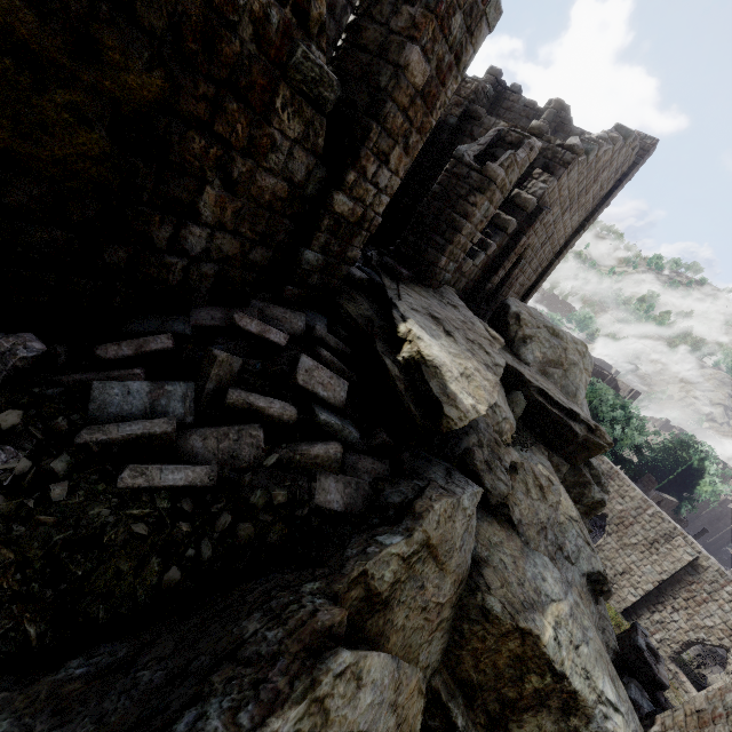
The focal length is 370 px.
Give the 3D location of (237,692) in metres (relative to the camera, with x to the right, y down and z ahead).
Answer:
(-0.82, 2.09, 2.34)

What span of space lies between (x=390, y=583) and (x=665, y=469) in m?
55.0

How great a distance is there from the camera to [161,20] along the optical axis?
309cm

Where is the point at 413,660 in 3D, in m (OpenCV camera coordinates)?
(0.60, 3.74, 4.65)

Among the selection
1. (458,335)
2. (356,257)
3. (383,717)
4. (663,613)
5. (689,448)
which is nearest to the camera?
(383,717)

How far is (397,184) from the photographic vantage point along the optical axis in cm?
624

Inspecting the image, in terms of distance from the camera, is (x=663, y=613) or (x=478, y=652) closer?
(x=478, y=652)

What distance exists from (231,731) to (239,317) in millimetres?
4092

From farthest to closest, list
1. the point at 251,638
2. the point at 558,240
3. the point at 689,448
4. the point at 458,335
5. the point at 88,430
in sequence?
the point at 689,448, the point at 558,240, the point at 458,335, the point at 88,430, the point at 251,638

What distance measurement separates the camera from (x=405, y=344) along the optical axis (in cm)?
631

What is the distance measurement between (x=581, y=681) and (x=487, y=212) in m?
9.54

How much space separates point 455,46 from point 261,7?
9.75 ft

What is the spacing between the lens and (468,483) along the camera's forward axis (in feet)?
18.9

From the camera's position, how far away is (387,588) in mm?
3979

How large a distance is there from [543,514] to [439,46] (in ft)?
26.8

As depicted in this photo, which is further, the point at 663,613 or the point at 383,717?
the point at 663,613

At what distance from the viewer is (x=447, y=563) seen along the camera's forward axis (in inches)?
195

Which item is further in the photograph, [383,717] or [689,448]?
[689,448]

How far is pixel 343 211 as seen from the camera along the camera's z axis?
569 centimetres

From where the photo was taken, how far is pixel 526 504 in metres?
7.34

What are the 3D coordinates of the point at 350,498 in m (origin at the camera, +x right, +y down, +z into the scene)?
(-0.20, 1.71, 4.75)

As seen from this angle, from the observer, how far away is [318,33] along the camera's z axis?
4.05 meters

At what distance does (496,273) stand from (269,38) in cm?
1182
